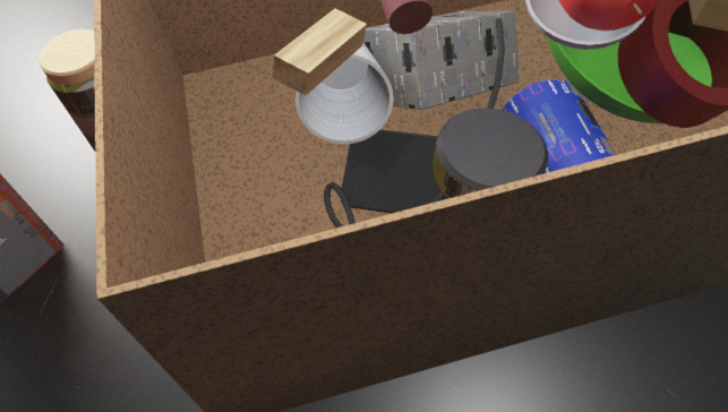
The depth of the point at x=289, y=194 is 0.643 m.
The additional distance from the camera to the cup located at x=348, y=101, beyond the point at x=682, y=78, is 0.109 m.
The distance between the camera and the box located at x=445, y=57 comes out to 0.583 m.
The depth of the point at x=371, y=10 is 0.738 m.
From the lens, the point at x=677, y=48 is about 0.637 m away.
